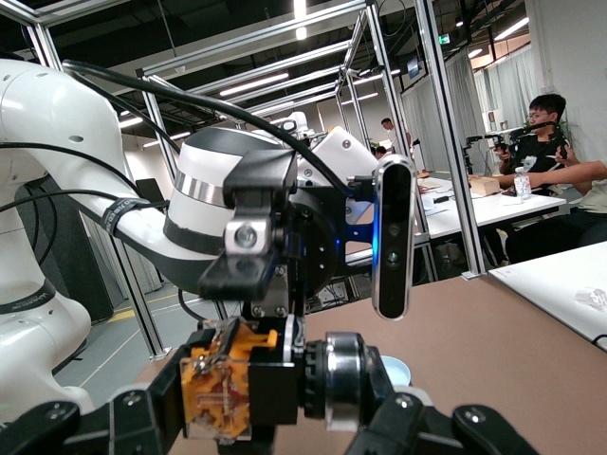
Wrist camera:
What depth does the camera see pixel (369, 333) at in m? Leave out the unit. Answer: 1.033
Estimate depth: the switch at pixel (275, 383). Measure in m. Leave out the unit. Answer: 0.122
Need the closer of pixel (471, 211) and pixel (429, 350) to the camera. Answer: pixel (429, 350)
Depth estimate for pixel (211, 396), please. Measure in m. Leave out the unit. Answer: 0.126
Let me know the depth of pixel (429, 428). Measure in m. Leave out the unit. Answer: 0.106
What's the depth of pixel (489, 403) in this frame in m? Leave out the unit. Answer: 0.667
